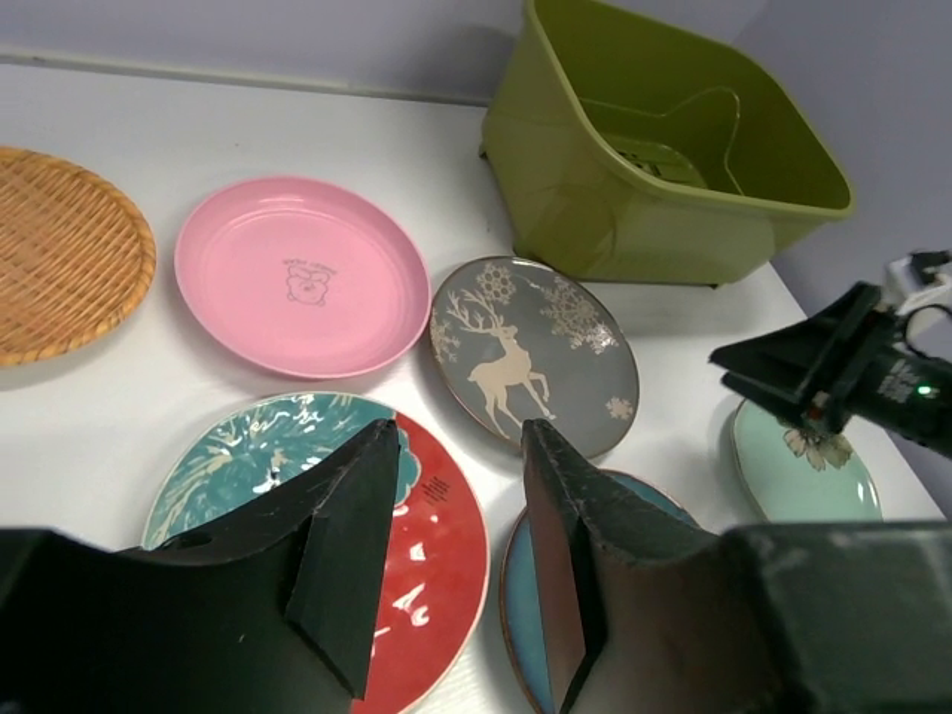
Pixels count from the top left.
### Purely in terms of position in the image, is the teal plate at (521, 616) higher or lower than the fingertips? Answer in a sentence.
In the image, the teal plate at (521, 616) appears lower than the fingertips.

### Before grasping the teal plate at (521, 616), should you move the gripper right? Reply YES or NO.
YES

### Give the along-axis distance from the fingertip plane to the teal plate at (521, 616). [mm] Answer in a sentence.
Along the gripper's pointing direction, the teal plate at (521, 616) lies ahead of the fingertips by 35 mm.

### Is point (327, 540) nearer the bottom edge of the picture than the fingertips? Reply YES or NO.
YES.

